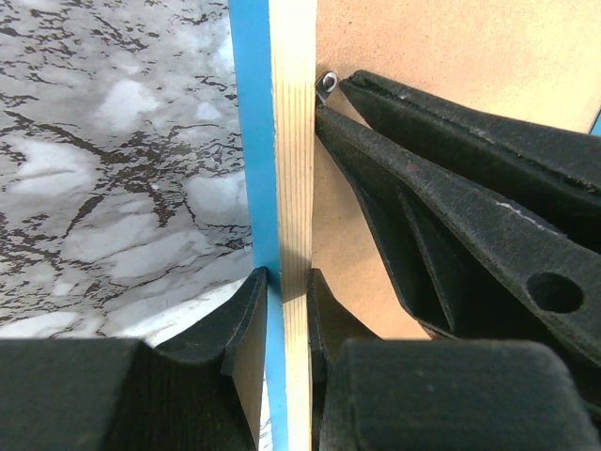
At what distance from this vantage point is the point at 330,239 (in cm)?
16.1

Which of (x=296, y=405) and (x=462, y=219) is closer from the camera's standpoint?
(x=462, y=219)

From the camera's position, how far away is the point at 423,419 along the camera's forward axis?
0.098 ft

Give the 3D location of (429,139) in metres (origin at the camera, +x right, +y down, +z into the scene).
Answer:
(0.035, -0.025, 0.103)

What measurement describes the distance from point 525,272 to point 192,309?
0.116 m

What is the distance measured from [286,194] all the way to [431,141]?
47mm

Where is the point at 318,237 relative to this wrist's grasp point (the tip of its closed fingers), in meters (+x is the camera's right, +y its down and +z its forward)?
(0.013, -0.016, 0.006)

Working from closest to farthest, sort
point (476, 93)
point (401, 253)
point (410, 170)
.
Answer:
1. point (410, 170)
2. point (401, 253)
3. point (476, 93)

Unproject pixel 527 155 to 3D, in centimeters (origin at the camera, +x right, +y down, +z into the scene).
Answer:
(5.2, -1.7, 8.5)

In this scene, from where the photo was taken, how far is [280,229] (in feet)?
0.415

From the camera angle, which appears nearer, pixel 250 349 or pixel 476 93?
pixel 250 349

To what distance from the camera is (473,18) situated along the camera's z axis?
0.147m

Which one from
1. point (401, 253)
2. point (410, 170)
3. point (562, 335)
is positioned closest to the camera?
point (562, 335)

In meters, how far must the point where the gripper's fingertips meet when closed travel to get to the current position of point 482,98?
0.130

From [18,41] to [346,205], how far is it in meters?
0.116

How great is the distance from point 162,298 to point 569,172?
0.128 m

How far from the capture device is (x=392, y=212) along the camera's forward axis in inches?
4.70

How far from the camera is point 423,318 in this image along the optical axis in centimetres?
12.4

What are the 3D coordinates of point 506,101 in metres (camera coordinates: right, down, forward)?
(0.109, -0.069, 0.196)

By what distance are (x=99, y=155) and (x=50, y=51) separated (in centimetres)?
2.6

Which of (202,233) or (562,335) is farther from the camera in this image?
(202,233)

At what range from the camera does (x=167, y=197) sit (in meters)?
0.116

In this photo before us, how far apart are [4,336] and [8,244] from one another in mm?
31

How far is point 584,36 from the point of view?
0.208 metres

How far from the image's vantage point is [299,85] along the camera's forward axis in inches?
4.02

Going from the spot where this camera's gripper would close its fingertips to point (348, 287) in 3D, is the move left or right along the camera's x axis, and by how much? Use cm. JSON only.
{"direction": "right", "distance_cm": 3.0}

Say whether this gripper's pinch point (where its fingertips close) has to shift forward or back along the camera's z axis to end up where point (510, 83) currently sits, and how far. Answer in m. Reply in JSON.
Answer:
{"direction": "forward", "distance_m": 0.039}
